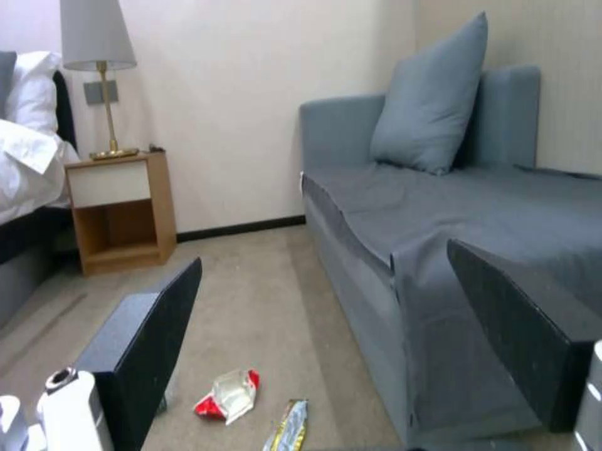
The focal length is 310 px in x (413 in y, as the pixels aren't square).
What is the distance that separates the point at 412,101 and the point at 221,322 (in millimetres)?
1055

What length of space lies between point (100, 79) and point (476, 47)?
1.883 m

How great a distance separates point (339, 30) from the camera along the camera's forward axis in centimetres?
186.5

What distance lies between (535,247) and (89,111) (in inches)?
81.76

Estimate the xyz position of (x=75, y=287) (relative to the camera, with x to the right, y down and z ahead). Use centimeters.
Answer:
(-107.1, 23.0, 145.3)

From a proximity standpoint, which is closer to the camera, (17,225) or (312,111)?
(17,225)

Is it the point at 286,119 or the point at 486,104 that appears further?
the point at 286,119

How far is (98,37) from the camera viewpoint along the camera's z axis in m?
1.418

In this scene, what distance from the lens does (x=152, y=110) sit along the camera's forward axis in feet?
5.894

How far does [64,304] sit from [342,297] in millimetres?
1196

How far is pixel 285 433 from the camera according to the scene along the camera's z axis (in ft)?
2.103

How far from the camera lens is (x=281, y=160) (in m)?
1.946

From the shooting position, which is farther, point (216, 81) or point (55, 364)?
point (216, 81)

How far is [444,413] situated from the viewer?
485 millimetres

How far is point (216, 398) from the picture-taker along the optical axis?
70.7 centimetres

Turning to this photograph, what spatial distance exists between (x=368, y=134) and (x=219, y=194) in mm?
941

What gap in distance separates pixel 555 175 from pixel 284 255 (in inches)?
43.66

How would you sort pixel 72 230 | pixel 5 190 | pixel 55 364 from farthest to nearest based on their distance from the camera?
pixel 72 230 → pixel 5 190 → pixel 55 364

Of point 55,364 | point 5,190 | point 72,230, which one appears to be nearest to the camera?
point 55,364

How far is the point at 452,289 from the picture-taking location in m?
0.466

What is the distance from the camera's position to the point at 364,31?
1.886m

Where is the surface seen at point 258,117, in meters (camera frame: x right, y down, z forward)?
(-0.263, -0.484, 1.885)

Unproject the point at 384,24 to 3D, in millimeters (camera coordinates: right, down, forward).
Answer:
(512, -922, 1895)
